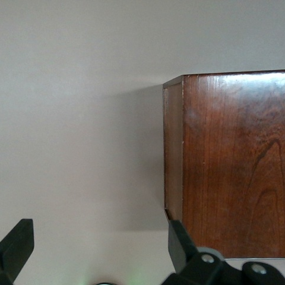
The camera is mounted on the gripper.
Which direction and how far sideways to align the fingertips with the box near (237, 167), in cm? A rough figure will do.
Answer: 22 centimetres right.
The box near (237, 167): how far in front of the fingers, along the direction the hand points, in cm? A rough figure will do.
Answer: 24 centimetres.
